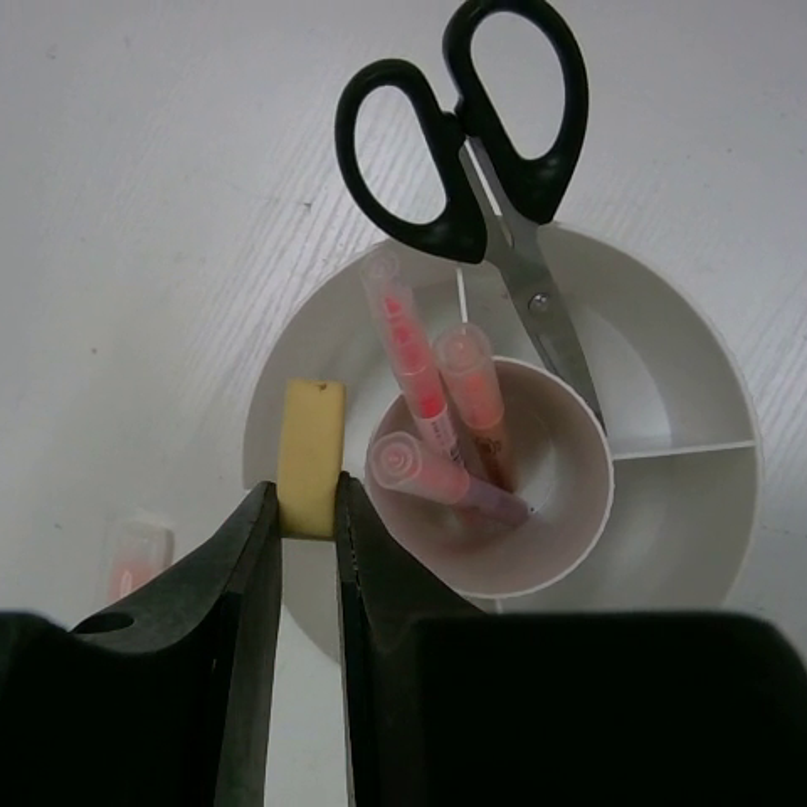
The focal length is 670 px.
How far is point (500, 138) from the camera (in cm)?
16.8
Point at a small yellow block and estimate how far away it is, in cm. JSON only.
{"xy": [315, 416], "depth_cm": 14.0}
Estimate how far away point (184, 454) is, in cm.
31.4
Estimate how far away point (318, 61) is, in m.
0.305
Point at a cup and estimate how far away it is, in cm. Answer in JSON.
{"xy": [490, 562], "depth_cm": 20.1}
